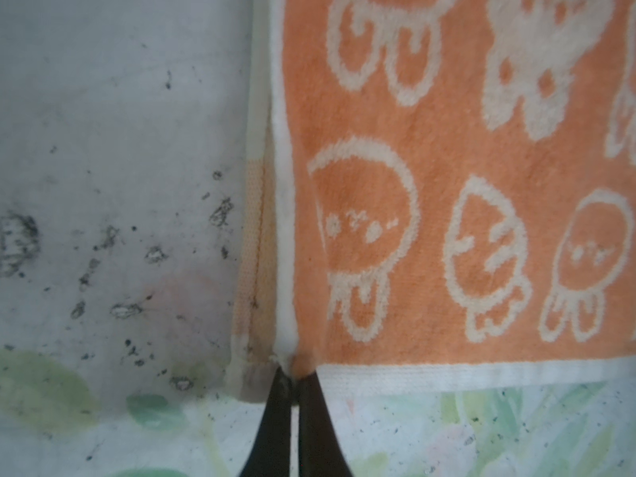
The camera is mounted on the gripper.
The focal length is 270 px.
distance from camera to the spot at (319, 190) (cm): 9.1
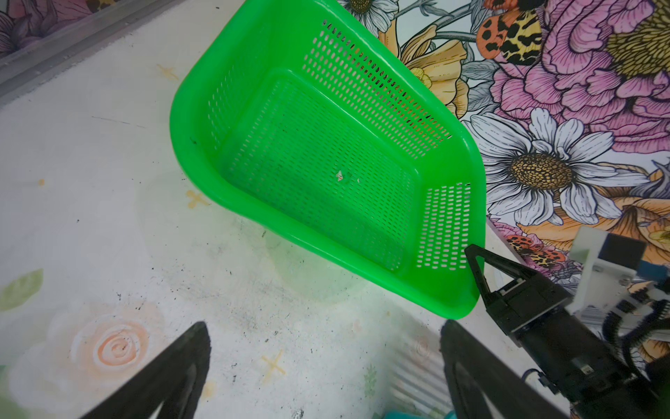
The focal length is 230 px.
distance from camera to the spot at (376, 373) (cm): 31.7
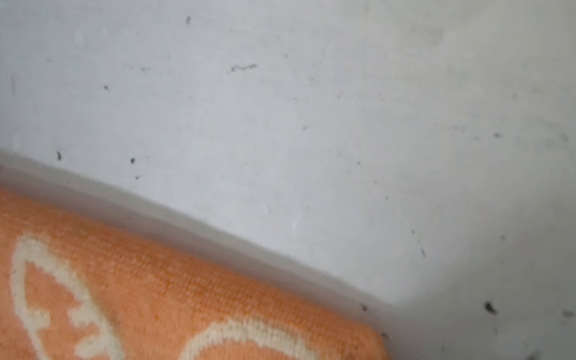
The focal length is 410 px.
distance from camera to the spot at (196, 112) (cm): 11.6
